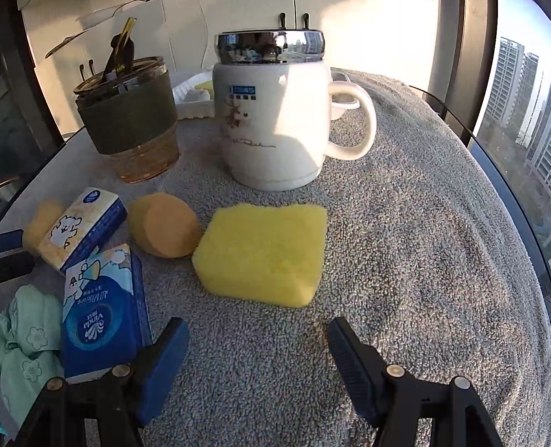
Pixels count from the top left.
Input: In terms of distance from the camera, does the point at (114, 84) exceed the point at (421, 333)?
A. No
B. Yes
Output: B.
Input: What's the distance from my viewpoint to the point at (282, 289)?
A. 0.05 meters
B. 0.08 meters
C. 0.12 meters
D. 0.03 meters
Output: C.
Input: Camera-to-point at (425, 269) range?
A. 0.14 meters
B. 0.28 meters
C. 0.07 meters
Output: A.
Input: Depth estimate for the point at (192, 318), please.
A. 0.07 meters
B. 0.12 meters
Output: B.
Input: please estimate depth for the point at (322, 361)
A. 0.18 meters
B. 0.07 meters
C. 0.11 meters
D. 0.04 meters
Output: C.
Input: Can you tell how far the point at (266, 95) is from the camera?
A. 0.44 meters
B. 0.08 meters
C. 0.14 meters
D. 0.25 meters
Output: C.
